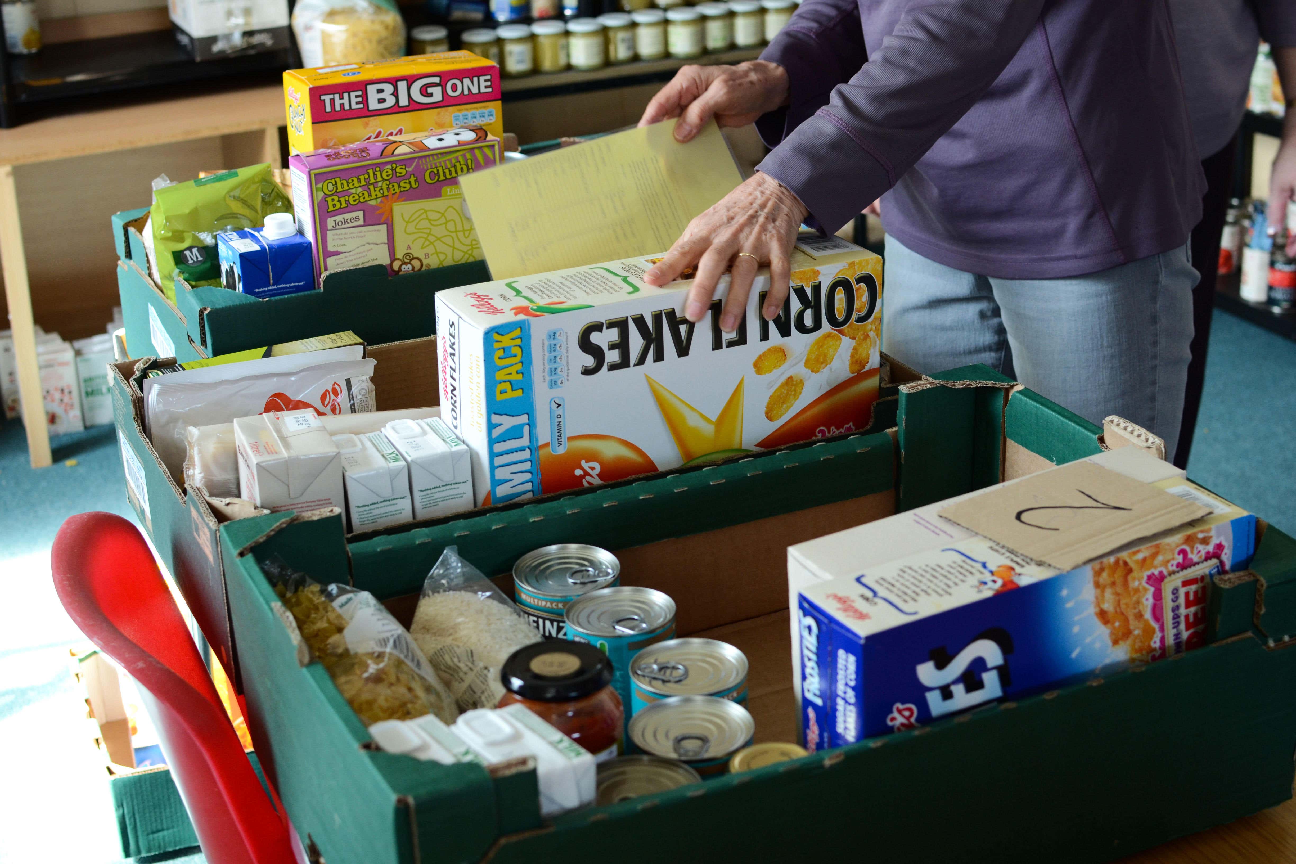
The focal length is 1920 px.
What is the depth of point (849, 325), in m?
1.722
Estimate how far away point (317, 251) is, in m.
1.994
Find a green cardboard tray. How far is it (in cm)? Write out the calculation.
Location: (272, 316)
Opposite edges: (122, 306), (487, 280)
Span in pixels = √((487 − 122)² + (306 − 280)²) = 366 px
Real span ≈ 38.1 cm
Depth = focal length × real span / span in pixels = 1920 × 38.1 / 366 = 199.9 cm
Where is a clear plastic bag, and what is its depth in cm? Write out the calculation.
Location: (363, 648)
Opposite edges: (267, 562), (454, 720)
Span in pixels = √((454 − 267)² + (720 − 562)²) = 245 px
Real span ≈ 17.9 cm
Depth = focal length × real span / span in pixels = 1920 × 17.9 / 245 = 140.3 cm
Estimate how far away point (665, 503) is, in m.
1.606
